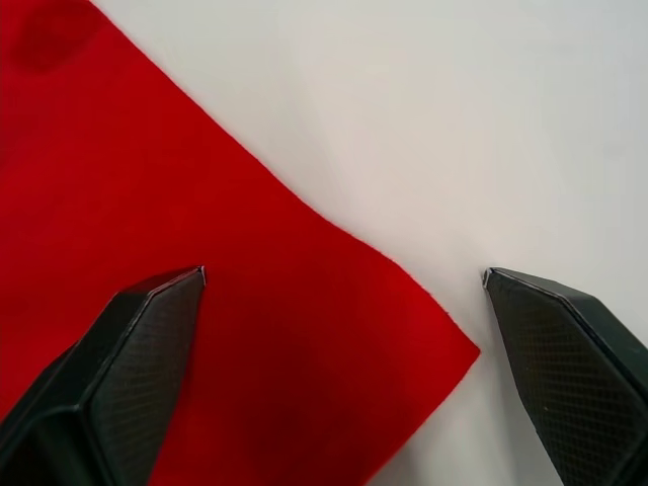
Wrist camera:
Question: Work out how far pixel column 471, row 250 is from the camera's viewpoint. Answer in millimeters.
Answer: 105 millimeters

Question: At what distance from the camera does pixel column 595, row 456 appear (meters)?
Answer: 0.062 meters

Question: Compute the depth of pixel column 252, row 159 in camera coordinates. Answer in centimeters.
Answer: 12.3 centimeters

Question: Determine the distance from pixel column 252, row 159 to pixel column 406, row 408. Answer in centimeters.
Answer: 8.2 centimeters

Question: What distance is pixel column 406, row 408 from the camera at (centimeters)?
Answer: 8.9 centimeters

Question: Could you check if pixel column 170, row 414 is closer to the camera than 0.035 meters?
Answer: no

